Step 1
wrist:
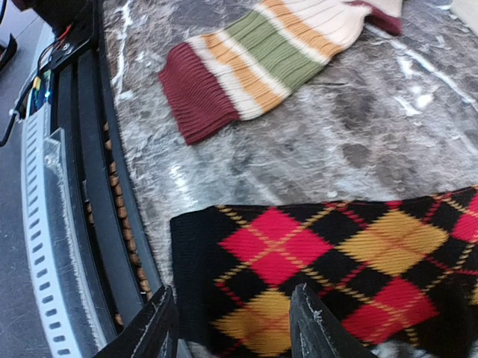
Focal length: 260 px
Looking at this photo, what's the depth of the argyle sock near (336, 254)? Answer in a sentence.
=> The distance from the camera to the argyle sock near (336, 254) comes out to 11.3 cm.
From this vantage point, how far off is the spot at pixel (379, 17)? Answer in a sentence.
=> The depth of the spot at pixel (379, 17) is 13.2 cm.
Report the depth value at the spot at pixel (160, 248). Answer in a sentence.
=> The distance from the camera to the spot at pixel (160, 248) is 14.2 cm.
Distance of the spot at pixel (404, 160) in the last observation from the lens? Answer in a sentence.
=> Seen from the camera, the spot at pixel (404, 160) in the last observation lies at a depth of 12.2 cm.
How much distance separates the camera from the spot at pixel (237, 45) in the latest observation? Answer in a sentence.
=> The camera is separated from the spot at pixel (237, 45) in the latest observation by 16.6 cm.
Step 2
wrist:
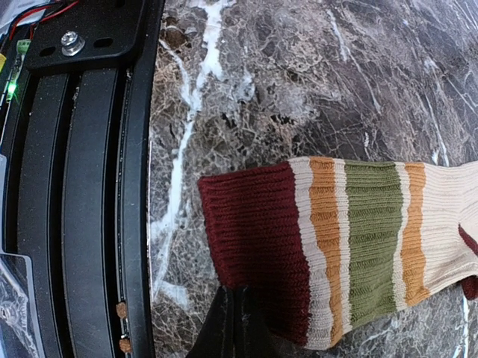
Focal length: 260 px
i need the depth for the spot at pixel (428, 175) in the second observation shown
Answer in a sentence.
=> From the lens, the spot at pixel (428, 175) in the second observation shown is about 11.9 cm away.
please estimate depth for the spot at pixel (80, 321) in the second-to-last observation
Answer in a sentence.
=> The image puts the spot at pixel (80, 321) in the second-to-last observation at a depth of 13.6 cm.
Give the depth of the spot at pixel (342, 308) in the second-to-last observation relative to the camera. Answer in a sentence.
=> The spot at pixel (342, 308) in the second-to-last observation lies at roughly 10.4 cm from the camera.
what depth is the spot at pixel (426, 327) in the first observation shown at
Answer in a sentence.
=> The spot at pixel (426, 327) in the first observation shown sits 8.9 cm from the camera.
